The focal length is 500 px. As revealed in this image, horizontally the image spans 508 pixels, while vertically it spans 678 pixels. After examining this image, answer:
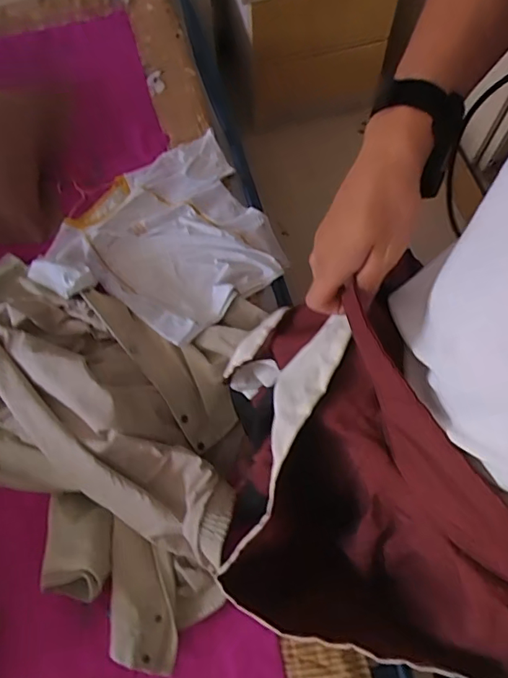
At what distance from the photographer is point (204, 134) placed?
122.5 cm

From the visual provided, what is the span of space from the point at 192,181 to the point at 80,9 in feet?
1.967

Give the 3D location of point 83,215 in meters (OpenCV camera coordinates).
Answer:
(-0.391, -0.282, 1.136)

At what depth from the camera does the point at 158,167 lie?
3.883 feet

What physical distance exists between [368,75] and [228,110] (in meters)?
0.583

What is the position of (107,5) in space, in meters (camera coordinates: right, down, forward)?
(-0.396, -0.902, 1.341)

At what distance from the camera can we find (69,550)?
82.1 cm

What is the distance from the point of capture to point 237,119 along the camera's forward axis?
6.163 feet

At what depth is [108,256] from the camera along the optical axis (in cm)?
108.2

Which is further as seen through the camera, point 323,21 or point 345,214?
point 323,21

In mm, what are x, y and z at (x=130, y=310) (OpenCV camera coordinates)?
(-256, -60, 1028)

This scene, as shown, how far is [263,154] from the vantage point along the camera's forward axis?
84.41 inches

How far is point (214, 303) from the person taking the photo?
1050 mm

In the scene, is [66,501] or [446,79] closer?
[446,79]

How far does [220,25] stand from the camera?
1.405 meters

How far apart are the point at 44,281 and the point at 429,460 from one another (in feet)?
2.968

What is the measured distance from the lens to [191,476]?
0.840 meters

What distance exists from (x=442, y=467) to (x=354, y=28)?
1748mm

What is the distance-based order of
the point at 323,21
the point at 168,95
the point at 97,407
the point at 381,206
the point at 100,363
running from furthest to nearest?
the point at 323,21
the point at 168,95
the point at 100,363
the point at 97,407
the point at 381,206

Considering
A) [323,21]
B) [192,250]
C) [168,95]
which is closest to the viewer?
[192,250]

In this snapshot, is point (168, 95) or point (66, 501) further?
point (168, 95)

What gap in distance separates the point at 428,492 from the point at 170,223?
0.903 metres

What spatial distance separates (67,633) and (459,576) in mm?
705
